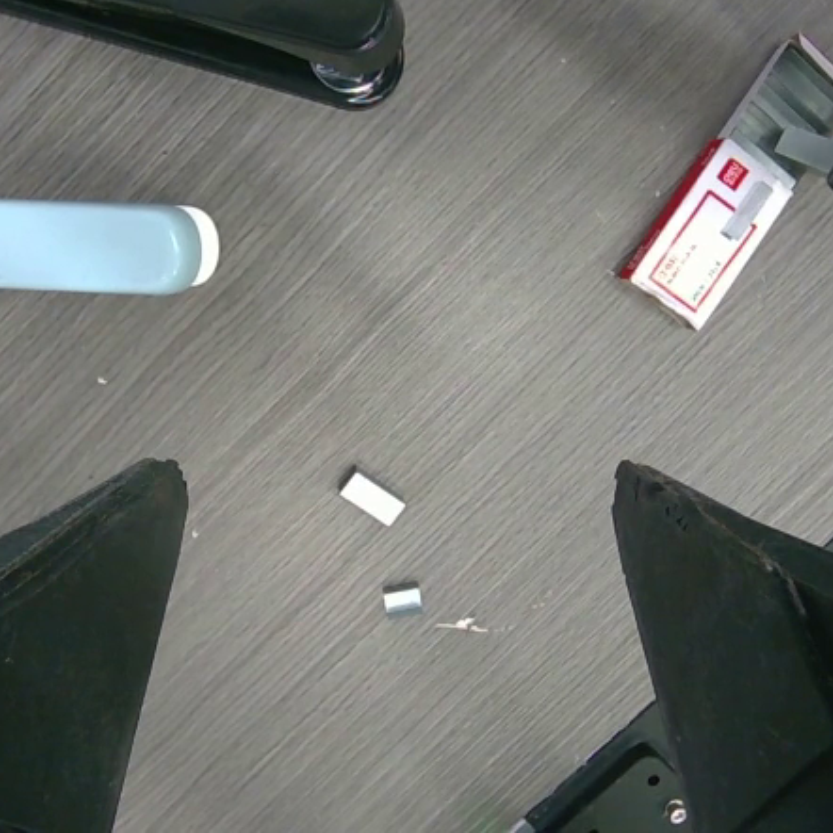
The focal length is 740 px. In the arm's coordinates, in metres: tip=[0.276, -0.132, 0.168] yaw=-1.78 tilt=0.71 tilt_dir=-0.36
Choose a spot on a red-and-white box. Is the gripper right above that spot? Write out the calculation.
Red-and-white box: pixel (732, 196)
Where the gripper would land: (353, 361)
Error right in the image ~ 0.152 m
Error up in the image ~ 0.066 m
Image right, in the arm's axes = (cos(yaw), sin(yaw)) = (cos(-1.78), sin(-1.78)) = (-0.208, -0.978)
Image up, in the arm's axes = (-sin(yaw), cos(yaw)) = (0.978, -0.208)
Move = error right * image right + error up * image up = 0.152 * (-0.208, -0.978) + 0.066 * (0.978, -0.208) = (0.033, -0.162) m
Goal = tip + move = (0.276, -0.132) + (0.033, -0.162) = (0.309, -0.294) m
Distance to move = sqrt(0.033**2 + (-0.162)**2) = 0.165 m
Lined up (within 0.02 m)? 0.165 >= 0.02, so no
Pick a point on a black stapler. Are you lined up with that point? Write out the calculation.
Black stapler: pixel (283, 14)
Where the gripper would land: (353, 361)
Error right in the image ~ -0.023 m
Error up in the image ~ 0.112 m
Image right, in the arm's axes = (cos(yaw), sin(yaw)) = (cos(-1.78), sin(-1.78)) = (-0.208, -0.978)
Image up, in the arm's axes = (-sin(yaw), cos(yaw)) = (0.978, -0.208)
Move = error right * image right + error up * image up = -0.023 * (-0.208, -0.978) + 0.112 * (0.978, -0.208) = (0.114, -0.001) m
Goal = tip + move = (0.276, -0.132) + (0.114, -0.001) = (0.390, -0.133) m
Distance to move = sqrt(0.114**2 + (-0.001)**2) = 0.114 m
Lined up (within 0.02 m)? 0.114 >= 0.02, so no
